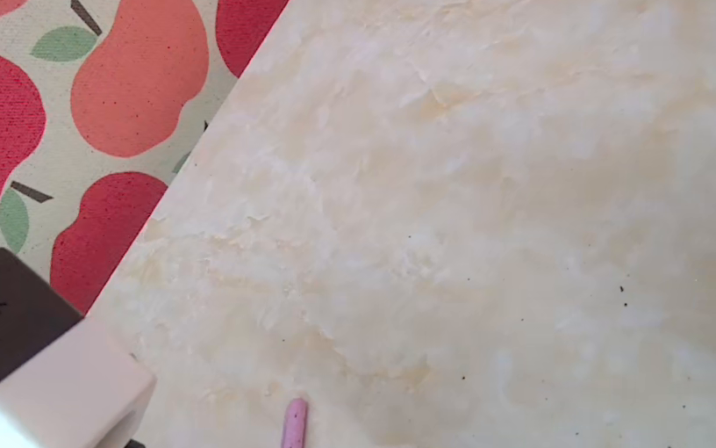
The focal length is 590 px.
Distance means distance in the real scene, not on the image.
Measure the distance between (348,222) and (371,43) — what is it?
0.178 meters

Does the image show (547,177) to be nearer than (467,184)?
Yes

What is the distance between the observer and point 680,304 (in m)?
0.335

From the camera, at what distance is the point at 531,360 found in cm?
35.4

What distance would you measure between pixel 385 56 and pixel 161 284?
287mm

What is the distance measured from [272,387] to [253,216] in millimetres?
163

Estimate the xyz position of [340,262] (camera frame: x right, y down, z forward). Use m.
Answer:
(-0.017, 0.029, 0.458)

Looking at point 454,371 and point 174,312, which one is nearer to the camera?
point 454,371

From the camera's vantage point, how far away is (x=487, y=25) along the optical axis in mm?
501

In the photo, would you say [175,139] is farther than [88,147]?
Yes

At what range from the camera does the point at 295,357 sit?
0.435 meters

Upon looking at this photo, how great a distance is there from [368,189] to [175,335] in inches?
8.36

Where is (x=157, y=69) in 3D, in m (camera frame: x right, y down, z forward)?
(-0.229, -0.161, 0.650)

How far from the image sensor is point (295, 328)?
0.448 metres

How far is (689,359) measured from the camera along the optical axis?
31.9 centimetres

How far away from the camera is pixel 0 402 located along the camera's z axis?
92 millimetres

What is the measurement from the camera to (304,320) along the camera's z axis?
447mm
